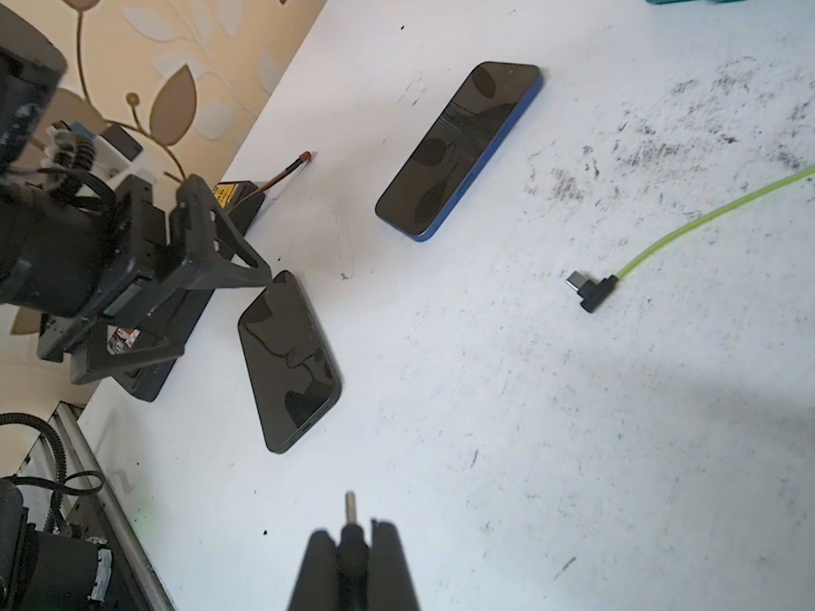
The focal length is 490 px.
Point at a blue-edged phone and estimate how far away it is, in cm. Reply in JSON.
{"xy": [486, 106], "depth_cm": 36.7}
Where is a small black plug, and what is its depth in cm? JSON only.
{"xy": [592, 291], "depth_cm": 25.1}
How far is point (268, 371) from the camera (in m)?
0.386
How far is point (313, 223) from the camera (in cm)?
45.9
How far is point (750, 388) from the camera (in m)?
0.195
